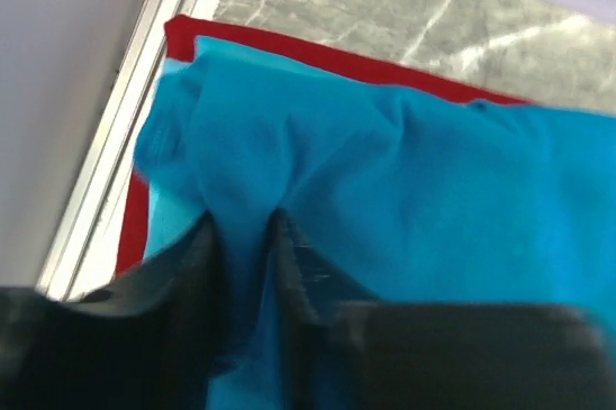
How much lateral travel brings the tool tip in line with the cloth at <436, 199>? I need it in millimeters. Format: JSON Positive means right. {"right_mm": 63}
